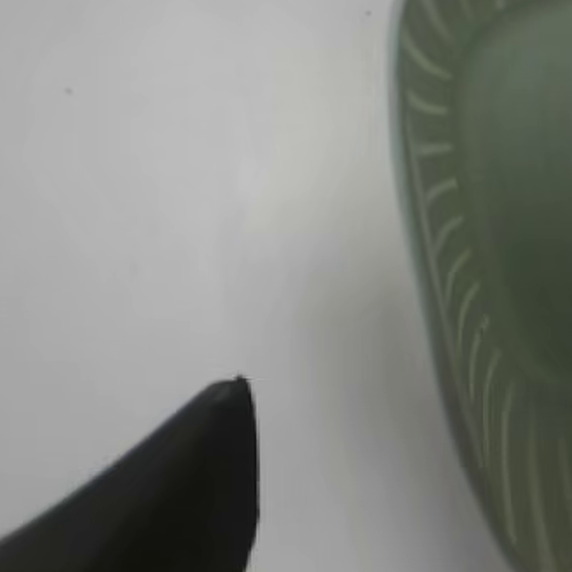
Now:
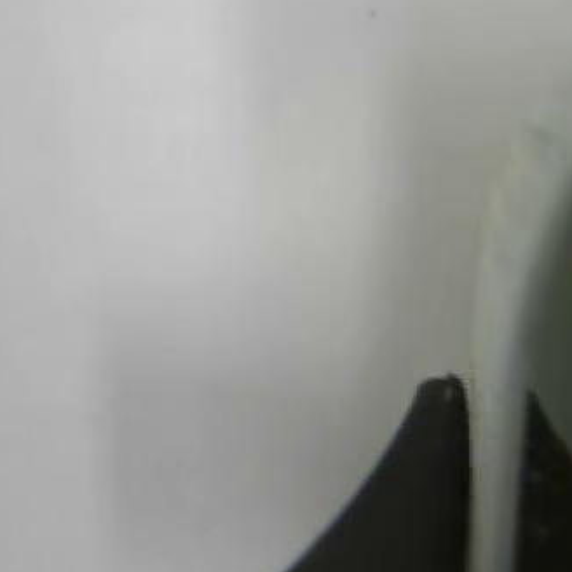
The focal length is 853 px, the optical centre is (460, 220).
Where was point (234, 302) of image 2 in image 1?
[348, 219]
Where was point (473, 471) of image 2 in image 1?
on the gripper
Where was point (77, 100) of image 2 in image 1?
[236, 108]
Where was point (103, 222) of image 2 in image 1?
[261, 181]
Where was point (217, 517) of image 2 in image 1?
[358, 363]
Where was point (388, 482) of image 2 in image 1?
on the gripper
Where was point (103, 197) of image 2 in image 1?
[259, 166]
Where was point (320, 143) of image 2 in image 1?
[385, 110]
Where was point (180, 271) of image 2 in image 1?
[312, 204]
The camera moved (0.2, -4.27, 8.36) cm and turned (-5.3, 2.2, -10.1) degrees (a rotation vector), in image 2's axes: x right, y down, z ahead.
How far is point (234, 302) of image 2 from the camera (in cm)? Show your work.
Match in image 1: (348, 219)
Lens distortion: small
Without the rotation = (348, 219) rotated by (5.3, -2.2, 10.1) degrees = (323, 117)
Parallax in y = 117 - 302 = -185 px
Pixels from centre = 117 - 220 = -103 px
Depth = (focal length * move down - pixels from centre * move ahead) / parallax = (853 * (-4.27) - (-103) * 8.36) / (-185) = (-3642.31 - (-861.08)) / (-185) = -2781.23 / (-185) = 15.0 cm
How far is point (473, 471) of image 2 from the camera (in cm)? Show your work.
Match in image 1: it moves with the camera, so can't triangulate
Estimated depth ≈ 11.1 cm
